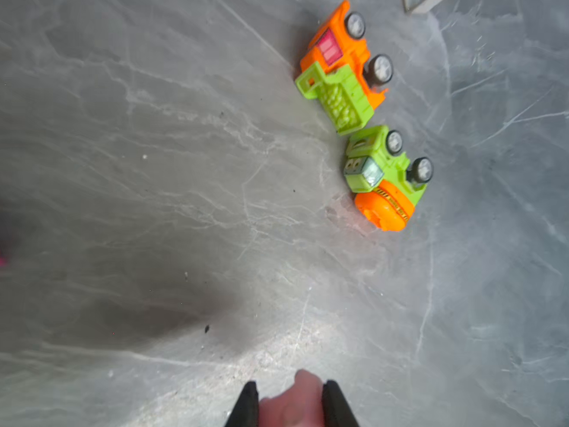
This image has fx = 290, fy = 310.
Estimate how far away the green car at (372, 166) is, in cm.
15.6
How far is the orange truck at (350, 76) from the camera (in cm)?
13.4
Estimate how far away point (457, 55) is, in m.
0.205
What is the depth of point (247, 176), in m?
0.147
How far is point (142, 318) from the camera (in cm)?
13.0
